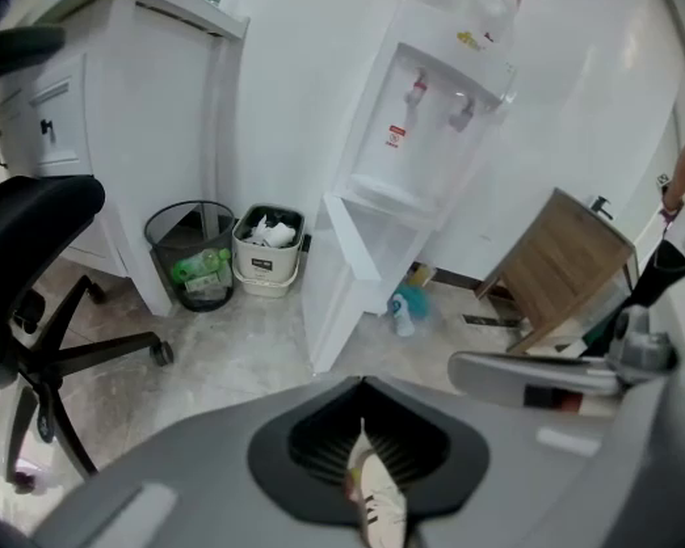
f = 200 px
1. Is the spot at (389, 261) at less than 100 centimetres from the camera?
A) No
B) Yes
B
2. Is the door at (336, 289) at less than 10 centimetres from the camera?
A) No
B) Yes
A
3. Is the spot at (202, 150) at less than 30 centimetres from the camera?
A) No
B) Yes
A
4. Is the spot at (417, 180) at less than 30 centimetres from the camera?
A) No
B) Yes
A
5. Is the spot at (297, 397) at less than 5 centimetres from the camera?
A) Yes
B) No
B
